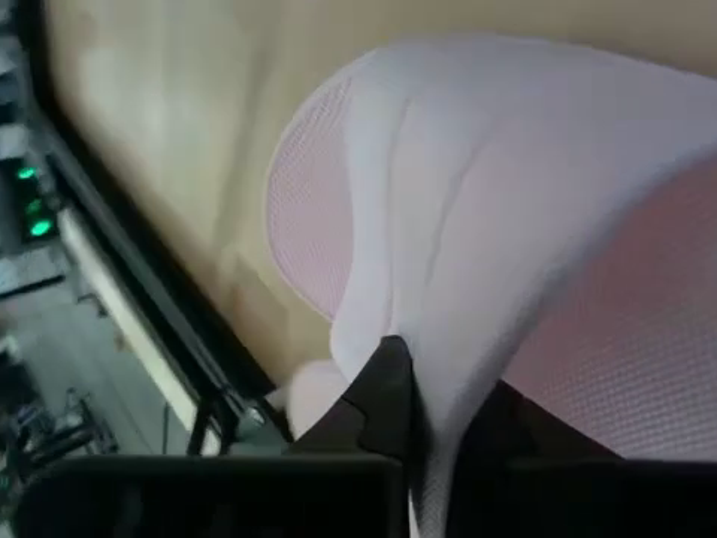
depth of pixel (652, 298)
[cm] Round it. 11
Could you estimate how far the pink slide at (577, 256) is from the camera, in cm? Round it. 7
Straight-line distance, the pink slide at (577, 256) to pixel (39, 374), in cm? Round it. 458
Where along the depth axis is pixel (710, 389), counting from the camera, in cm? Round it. 11
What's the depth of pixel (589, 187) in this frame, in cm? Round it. 8
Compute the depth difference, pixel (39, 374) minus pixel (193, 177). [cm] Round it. 352
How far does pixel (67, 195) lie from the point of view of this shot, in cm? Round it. 37
